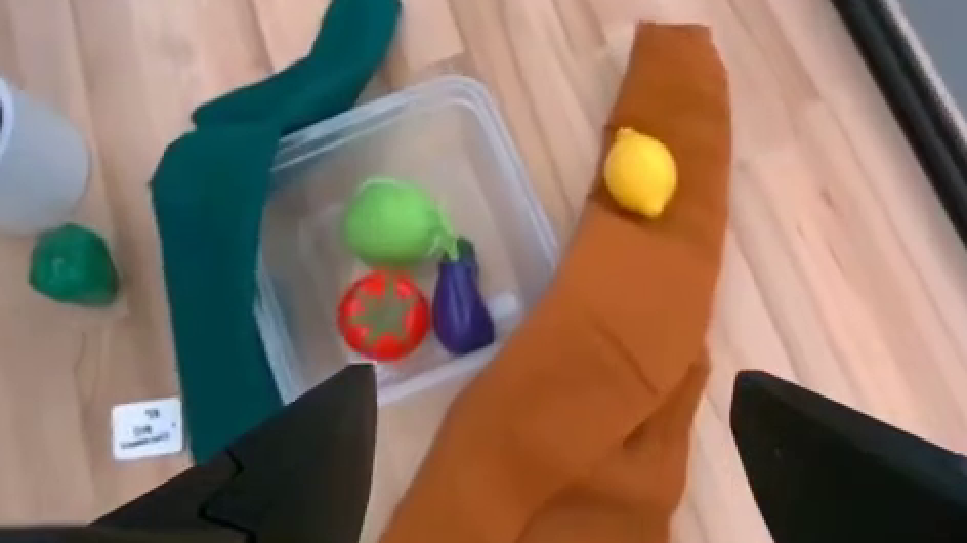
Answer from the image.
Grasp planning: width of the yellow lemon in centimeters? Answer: 4.7 cm
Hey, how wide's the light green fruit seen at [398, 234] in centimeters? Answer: 6.0 cm
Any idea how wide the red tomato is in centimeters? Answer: 5.1 cm
